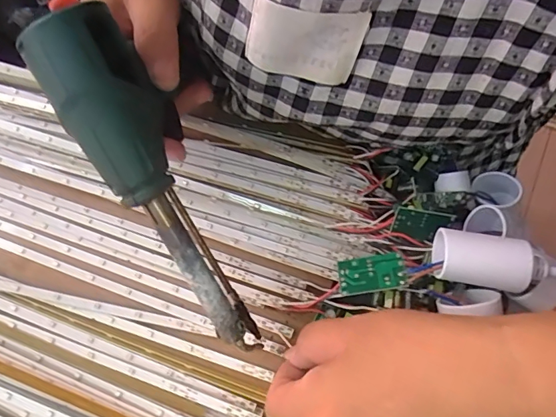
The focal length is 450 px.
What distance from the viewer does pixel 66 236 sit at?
28.7cm

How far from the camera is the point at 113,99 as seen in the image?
0.622ft

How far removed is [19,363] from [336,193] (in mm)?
212

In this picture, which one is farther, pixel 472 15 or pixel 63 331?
pixel 63 331

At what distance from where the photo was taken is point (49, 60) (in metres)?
0.184

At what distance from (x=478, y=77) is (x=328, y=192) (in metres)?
0.114

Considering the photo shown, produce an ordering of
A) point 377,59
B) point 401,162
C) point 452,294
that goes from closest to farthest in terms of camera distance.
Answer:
point 377,59 < point 452,294 < point 401,162

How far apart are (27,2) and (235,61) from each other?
3.196 ft

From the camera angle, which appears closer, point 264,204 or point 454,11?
point 454,11

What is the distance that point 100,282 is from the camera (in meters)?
0.277

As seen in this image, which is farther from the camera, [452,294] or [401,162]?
[401,162]

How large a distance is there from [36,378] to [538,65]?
0.974 feet

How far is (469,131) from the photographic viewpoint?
0.824 feet

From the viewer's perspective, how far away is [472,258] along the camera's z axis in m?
0.245

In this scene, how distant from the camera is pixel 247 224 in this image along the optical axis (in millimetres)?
291

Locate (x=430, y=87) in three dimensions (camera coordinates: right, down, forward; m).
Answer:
(0.075, -0.060, 0.225)

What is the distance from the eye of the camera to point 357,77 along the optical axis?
0.236m

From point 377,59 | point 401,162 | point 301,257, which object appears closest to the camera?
point 377,59

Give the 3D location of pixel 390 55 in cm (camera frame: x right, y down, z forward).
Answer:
(5.5, -7.6, 22.4)

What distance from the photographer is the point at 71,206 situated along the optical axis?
11.57 inches

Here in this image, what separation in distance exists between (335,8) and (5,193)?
24.3 cm

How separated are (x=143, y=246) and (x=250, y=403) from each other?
11.6cm

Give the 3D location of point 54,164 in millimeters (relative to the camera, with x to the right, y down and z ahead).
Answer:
(-152, -30, 298)
